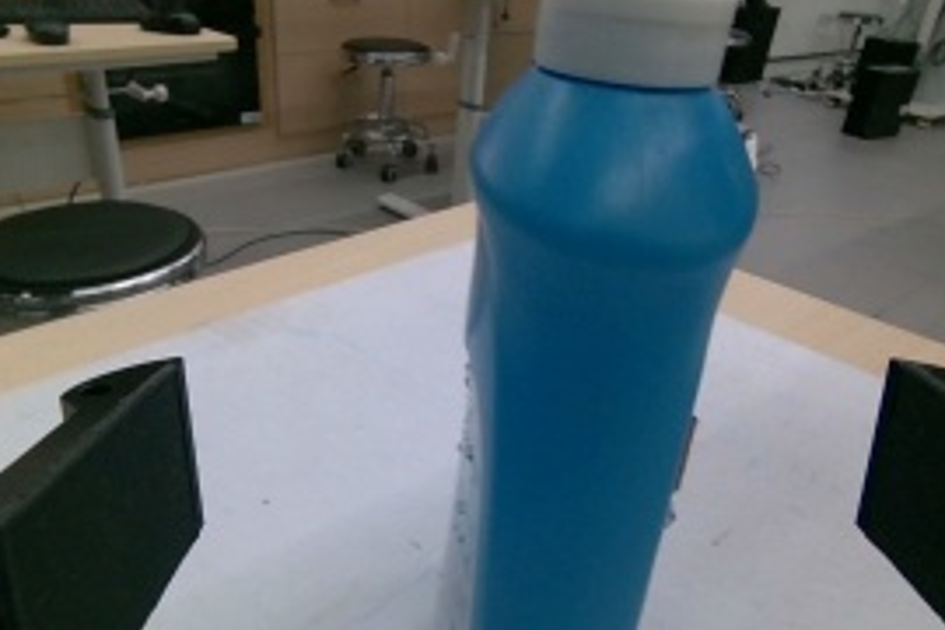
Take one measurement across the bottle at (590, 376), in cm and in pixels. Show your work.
Actual size ≈ 4.3 cm
Edge pixels: (468, 366), (698, 386)
Size in the image = √((698 - 468)² + (386 - 366)²) = 231 px
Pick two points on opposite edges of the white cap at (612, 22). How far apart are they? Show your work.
Actual size ≈ 3.1 cm
Edge pixels: (537, 22), (729, 22)
Size in the image = 729 - 537 = 192 px
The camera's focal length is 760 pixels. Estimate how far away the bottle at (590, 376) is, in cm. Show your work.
Depth = focal length × actual size / size in the image = 760 × 4.3 / 231 = 14.1 cm
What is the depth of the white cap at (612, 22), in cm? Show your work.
Depth = focal length × actual size / size in the image = 760 × 3.1 / 192 = 12.3 cm
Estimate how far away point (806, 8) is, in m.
4.156
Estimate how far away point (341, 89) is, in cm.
274.0
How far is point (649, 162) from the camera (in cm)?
11.8
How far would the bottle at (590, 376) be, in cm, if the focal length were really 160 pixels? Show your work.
Depth = focal length × actual size / size in the image = 160 × 4.3 / 231 = 3.0 cm
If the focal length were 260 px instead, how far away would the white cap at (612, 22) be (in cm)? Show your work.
Depth = focal length × actual size / size in the image = 260 × 3.1 / 192 = 4.2 cm
